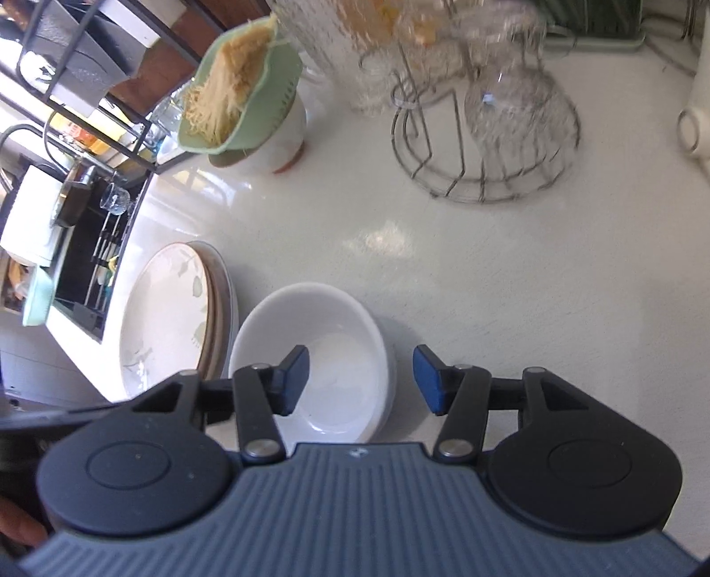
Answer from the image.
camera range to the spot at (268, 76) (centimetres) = 22
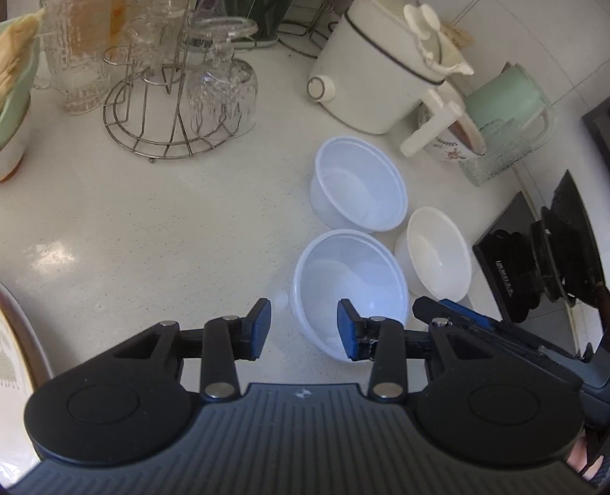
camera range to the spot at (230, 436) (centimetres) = 4
